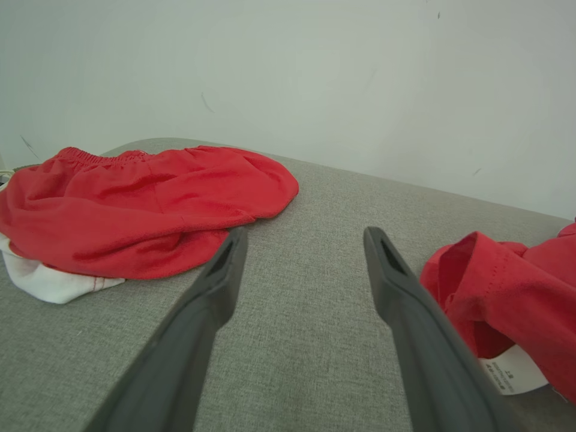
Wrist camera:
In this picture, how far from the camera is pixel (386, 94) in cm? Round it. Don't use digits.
fifty-two centimetres

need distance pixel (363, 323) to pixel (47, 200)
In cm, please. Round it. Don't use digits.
twenty-five centimetres

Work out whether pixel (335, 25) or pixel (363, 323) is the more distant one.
pixel (335, 25)

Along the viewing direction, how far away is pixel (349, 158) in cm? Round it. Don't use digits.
fifty-nine centimetres

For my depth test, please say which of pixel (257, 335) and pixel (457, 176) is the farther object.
pixel (457, 176)

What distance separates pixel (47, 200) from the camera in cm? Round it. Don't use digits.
twenty-two centimetres

